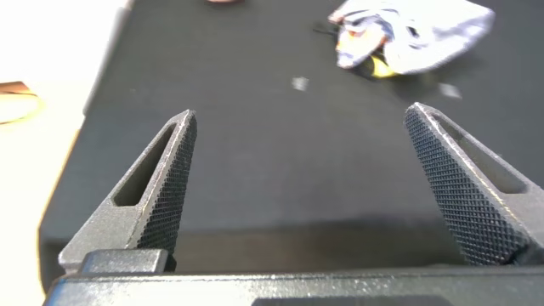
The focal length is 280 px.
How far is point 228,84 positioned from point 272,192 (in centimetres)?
22.8

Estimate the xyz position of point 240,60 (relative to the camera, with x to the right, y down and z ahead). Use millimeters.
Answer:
(-51, -174, 524)

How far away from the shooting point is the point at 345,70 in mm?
485

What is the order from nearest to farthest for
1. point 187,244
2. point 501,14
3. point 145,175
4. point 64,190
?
point 145,175
point 187,244
point 64,190
point 501,14

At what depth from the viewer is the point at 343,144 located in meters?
0.391

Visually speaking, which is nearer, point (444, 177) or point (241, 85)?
point (444, 177)

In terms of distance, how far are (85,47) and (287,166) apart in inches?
17.01

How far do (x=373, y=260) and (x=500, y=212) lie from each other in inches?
11.18

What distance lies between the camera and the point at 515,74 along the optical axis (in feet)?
1.476

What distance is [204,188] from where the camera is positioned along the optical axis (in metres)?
0.362

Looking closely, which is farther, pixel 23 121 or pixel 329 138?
pixel 23 121

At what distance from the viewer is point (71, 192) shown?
0.366 meters

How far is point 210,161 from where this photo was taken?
0.387m

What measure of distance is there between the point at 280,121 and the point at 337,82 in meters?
0.130

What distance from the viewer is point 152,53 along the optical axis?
1.839 ft

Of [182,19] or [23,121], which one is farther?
[182,19]

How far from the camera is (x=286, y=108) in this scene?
1.445 feet

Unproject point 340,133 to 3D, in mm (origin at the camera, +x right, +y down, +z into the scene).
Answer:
(108, -26, 403)

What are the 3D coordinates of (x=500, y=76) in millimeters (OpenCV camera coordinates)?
(387, -125, 451)

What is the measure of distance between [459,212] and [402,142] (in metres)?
0.325

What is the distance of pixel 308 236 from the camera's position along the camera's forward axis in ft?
1.041

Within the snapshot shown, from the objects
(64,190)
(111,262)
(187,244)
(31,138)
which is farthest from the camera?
(31,138)

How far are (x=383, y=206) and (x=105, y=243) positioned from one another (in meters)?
0.325
